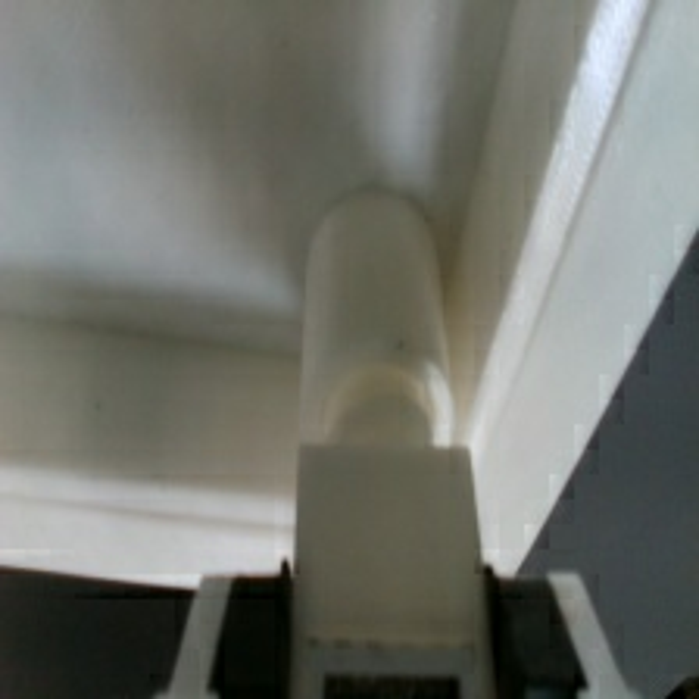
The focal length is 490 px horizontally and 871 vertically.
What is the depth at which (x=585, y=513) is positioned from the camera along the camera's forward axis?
0.596 feet

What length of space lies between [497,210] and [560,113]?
0.072ft

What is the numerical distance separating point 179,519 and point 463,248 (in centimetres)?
7.7

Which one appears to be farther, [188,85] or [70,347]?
[70,347]

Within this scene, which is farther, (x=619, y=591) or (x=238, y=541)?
(x=619, y=591)

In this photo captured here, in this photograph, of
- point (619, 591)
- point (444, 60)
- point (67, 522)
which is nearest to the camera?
point (444, 60)

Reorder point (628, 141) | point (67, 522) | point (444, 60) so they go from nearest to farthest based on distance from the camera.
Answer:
point (628, 141)
point (444, 60)
point (67, 522)

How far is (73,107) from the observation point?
99 millimetres

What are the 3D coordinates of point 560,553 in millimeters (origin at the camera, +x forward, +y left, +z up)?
(194, -81, -46)

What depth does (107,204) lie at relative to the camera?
10.9 centimetres

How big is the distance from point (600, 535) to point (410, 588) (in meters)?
0.15

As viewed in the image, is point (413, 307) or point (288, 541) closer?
point (413, 307)

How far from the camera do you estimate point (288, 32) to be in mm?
93

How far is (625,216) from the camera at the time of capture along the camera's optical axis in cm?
8.0

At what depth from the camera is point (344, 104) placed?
3.94 inches

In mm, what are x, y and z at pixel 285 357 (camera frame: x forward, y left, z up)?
(131, 18, -2)

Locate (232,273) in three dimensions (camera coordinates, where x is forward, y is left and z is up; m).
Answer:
(0.119, 0.029, 0.010)

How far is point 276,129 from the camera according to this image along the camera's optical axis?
102mm

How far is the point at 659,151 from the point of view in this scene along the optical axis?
75 millimetres

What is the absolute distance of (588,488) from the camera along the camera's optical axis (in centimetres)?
17.4

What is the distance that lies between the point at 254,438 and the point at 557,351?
0.231 ft

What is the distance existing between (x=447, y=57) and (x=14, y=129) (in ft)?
0.29
